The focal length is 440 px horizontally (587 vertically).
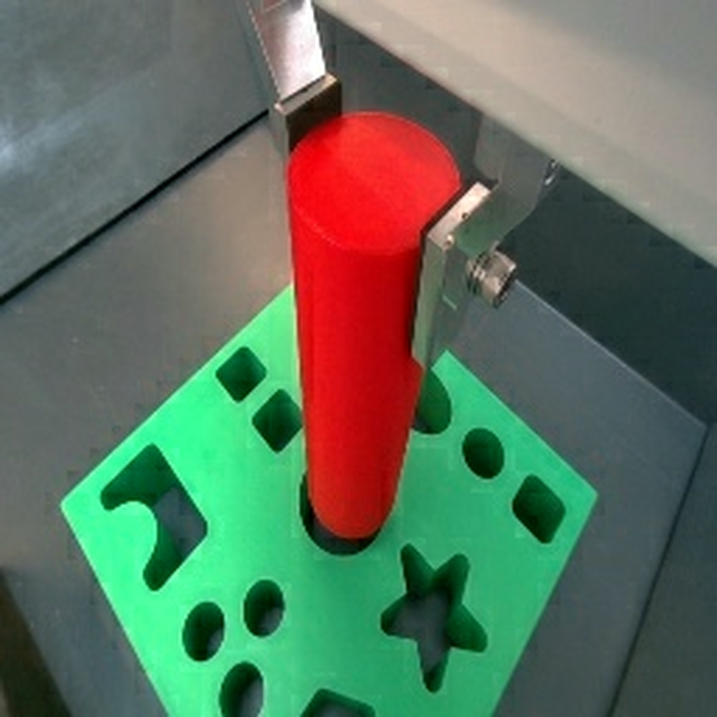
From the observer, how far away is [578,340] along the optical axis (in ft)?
1.245

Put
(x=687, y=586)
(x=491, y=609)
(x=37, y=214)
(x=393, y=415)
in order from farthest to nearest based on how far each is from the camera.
(x=37, y=214)
(x=687, y=586)
(x=491, y=609)
(x=393, y=415)

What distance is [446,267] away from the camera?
4.21 inches

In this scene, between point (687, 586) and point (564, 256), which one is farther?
point (564, 256)

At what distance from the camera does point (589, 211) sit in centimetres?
34.7

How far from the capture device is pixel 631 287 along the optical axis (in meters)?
0.344

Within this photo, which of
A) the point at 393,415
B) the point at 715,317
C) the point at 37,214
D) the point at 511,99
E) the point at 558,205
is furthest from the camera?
the point at 37,214

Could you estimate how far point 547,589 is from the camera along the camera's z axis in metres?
0.240

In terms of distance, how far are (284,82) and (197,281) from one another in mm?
293

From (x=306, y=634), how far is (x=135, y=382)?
21.5 cm

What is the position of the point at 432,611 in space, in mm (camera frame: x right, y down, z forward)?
(53, 122, 279)

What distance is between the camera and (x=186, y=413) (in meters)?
0.282

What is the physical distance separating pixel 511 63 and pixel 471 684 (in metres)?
0.220

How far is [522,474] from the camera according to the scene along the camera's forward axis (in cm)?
27.0

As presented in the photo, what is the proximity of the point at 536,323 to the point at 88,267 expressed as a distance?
411 mm

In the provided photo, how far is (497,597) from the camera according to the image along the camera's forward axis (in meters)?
0.237

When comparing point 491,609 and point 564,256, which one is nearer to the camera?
point 491,609

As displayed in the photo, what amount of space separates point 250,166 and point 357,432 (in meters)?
0.369

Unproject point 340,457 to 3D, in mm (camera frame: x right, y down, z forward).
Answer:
(-4, 31, 181)

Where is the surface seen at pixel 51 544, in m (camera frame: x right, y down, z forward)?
(-0.202, 0.095, 0.292)

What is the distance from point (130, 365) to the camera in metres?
0.356

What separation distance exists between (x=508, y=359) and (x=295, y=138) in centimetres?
28.2

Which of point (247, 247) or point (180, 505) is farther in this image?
point (247, 247)
